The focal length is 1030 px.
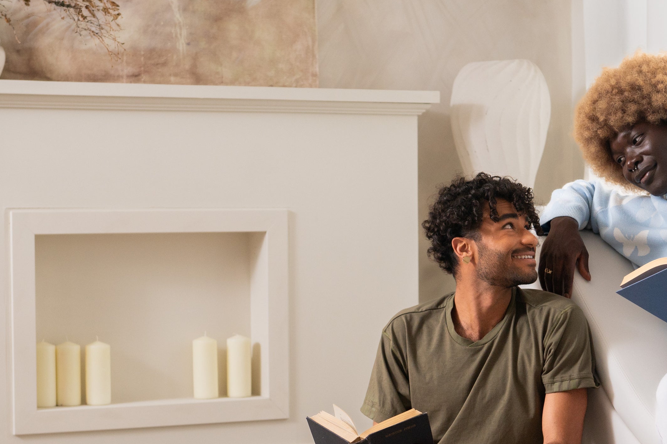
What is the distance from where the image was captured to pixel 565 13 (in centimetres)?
379

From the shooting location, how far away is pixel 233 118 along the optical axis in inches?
121

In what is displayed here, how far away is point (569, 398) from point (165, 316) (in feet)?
5.45

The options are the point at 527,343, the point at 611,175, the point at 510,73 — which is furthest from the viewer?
the point at 510,73

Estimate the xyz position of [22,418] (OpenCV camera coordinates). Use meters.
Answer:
(-0.86, 0.55, 2.88)

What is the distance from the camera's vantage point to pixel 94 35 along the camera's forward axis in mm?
3248

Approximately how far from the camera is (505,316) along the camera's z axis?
2.03 metres

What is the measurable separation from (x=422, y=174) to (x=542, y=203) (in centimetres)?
48

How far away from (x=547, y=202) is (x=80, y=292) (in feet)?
5.53

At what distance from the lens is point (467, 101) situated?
11.2ft

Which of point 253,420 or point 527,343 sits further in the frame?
point 253,420

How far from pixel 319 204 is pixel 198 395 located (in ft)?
2.26

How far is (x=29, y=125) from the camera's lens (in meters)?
2.94

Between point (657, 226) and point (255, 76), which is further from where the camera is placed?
point (255, 76)

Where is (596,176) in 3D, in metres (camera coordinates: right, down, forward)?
(0.67, -0.12, 2.61)

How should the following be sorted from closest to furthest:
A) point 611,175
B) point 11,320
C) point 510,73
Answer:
point 611,175
point 11,320
point 510,73

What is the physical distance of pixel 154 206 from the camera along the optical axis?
3.02 m

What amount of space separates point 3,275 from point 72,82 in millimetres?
615

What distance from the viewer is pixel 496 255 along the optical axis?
2.01 m

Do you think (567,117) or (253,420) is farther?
(567,117)

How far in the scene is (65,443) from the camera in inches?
116

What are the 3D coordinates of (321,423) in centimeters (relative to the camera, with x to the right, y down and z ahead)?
(-2, 35, 174)

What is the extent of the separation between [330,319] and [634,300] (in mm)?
1418
